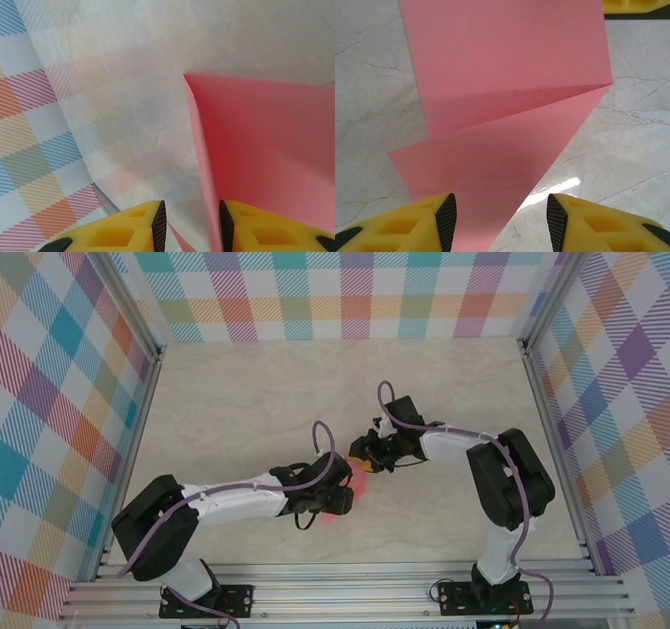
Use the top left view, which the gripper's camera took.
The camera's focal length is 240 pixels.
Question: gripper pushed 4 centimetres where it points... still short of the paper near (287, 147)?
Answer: No.

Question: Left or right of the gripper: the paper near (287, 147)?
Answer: I'd say right.

